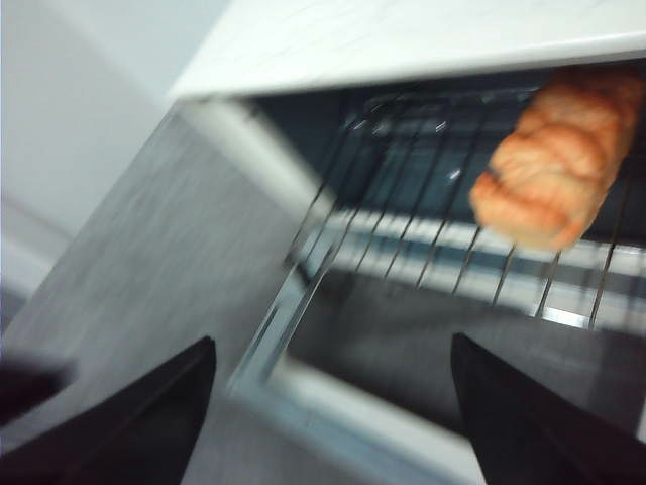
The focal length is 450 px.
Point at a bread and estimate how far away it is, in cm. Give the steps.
Pixel: (539, 196)
Endpoints: (513, 241), (605, 67)
Size in pixels = sqrt((605 - 513)^2 + (241 - 67)^2) = 197 px
True size: about 9.5 cm
Distance from the camera = focal length * true size / size in pixels = 450 * 9.5 / 197 = 21.7 cm
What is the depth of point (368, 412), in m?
0.326
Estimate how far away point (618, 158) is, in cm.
22.0
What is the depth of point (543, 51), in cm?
14.8
